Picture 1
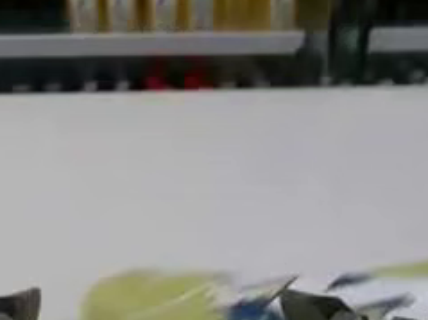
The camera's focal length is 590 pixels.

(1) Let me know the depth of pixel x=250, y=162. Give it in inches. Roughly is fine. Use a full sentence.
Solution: From the viewpoint of this photo, pixel x=250, y=162 is 18 in away.
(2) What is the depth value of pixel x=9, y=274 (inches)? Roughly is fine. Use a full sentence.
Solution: Measured from the camera, pixel x=9, y=274 is 13 in away.
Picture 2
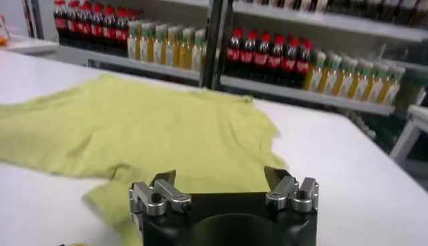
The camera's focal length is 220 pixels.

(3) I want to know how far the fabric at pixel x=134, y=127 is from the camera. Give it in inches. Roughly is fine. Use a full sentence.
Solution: From where the picture was taken, the fabric at pixel x=134, y=127 is about 14 in away.
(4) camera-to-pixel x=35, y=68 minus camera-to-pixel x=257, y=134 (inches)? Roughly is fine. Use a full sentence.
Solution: How much farther pixel x=35, y=68 is than pixel x=257, y=134 from the camera: 6 in.
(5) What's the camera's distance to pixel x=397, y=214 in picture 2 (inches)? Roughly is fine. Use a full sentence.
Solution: The image puts pixel x=397, y=214 in picture 2 at a depth of 11 in.
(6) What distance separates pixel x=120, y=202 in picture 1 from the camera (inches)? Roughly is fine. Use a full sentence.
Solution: Pixel x=120, y=202 in picture 1 lies at roughly 16 in from the camera.
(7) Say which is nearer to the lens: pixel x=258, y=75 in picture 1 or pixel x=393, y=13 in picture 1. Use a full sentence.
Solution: Of pixel x=258, y=75 in picture 1 and pixel x=393, y=13 in picture 1, nearest the camera position is pixel x=393, y=13 in picture 1.
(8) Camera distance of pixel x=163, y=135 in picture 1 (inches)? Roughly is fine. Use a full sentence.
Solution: The image puts pixel x=163, y=135 in picture 1 at a depth of 20 in.
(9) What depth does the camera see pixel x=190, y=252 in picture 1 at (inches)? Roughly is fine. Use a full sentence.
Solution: Judging by eye, pixel x=190, y=252 in picture 1 is 14 in from the camera.
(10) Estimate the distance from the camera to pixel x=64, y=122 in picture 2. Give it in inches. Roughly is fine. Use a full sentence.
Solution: Relative to the camera, pixel x=64, y=122 in picture 2 sits at a depth of 14 in.
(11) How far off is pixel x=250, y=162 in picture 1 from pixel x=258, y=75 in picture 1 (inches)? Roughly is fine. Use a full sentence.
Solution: The straight-line distance between pixel x=258, y=75 in picture 1 and pixel x=250, y=162 in picture 1 is 36 in.
